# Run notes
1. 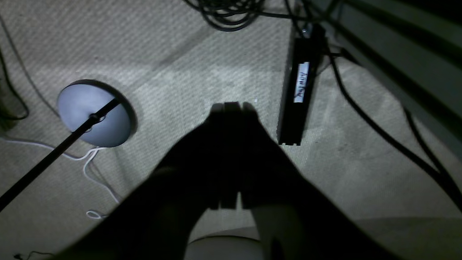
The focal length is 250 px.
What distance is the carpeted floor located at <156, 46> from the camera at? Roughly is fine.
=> Roughly 697 millimetres.
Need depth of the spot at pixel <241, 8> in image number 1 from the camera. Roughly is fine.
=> Roughly 619 millimetres.
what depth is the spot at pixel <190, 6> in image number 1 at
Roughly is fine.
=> Roughly 632 millimetres.
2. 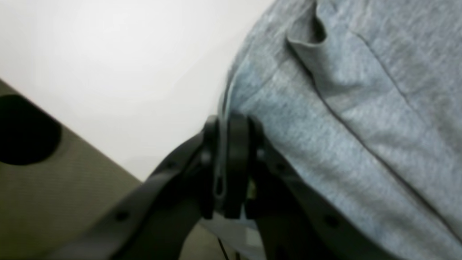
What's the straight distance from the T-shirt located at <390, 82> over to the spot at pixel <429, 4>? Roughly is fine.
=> Roughly 49 millimetres.
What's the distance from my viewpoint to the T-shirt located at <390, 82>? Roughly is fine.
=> Roughly 146 millimetres.
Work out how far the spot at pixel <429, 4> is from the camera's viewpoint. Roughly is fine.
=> Roughly 142 millimetres.
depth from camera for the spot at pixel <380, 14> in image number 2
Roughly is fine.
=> Roughly 137 millimetres.
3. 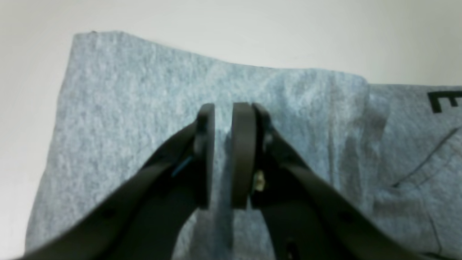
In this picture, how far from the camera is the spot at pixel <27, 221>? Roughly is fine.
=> Roughly 143 millimetres.
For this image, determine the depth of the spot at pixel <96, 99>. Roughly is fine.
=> Roughly 167 millimetres.
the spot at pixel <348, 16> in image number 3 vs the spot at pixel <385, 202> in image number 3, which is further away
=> The spot at pixel <348, 16> in image number 3.
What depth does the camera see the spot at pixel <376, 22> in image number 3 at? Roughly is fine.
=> Roughly 243 millimetres.
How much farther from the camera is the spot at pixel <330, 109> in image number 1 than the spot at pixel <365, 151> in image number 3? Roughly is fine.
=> 590 millimetres.
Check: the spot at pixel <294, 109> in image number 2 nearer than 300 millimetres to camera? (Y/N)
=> Y.
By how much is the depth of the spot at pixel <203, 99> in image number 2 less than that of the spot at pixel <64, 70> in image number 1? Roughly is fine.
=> 622 millimetres.
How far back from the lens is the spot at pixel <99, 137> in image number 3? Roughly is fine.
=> Roughly 159 millimetres.
